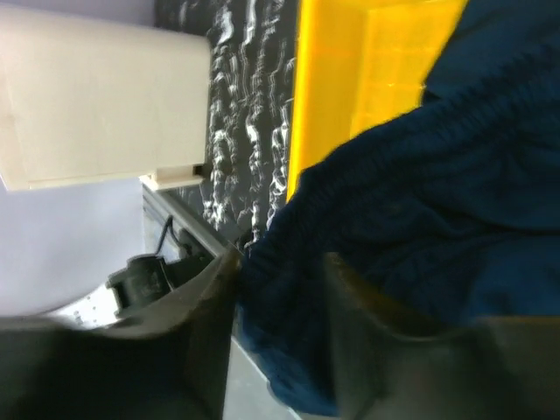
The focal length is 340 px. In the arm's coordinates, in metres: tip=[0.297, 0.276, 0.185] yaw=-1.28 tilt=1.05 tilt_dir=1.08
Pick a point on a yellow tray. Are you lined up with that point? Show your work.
Yellow tray: at (368, 52)
Going straight down, the gripper lands at: (279, 258)
Gap right in the image ≈ -0.079 m (measured in the arm's xy plane; from this camera angle, the point appears right of the landing spot)
Gap up in the image ≈ 0.121 m
Image right, in the arm's axes = (cos(yaw), sin(yaw)) = (cos(-1.28), sin(-1.28)) = (0.287, -0.958)
Image up, in the arm's axes = (-sin(yaw), cos(yaw)) = (0.958, 0.287)
Move = gap right × image right + gap up × image up = -0.079 × (0.287, -0.958) + 0.121 × (0.958, 0.287) = (0.093, 0.110) m
Target = tip + move = (0.297, 0.276) + (0.093, 0.110) = (0.390, 0.386) m
Distance to move = √(0.093² + 0.110²) = 0.144 m
Lined up (within 0.02 m)? 0.144 ≥ 0.02, so no
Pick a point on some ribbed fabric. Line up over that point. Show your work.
Ribbed fabric: at (438, 203)
Going straight down, the gripper lands at: (279, 258)
Gap right in the image ≈ 0.024 m
Gap up in the image ≈ 0.017 m
Image right, in the arm's axes = (cos(yaw), sin(yaw)) = (cos(-1.28), sin(-1.28)) = (0.287, -0.958)
Image up, in the arm's axes = (-sin(yaw), cos(yaw)) = (0.958, 0.287)
Move = gap right × image right + gap up × image up = 0.024 × (0.287, -0.958) + 0.017 × (0.958, 0.287) = (0.023, -0.018) m
Target = tip + move = (0.297, 0.276) + (0.023, -0.018) = (0.320, 0.258) m
Distance to move = √(0.023² + (-0.018)²) = 0.029 m
Lined up before moving (within 0.02 m)? 0.029 ≥ 0.02, so no
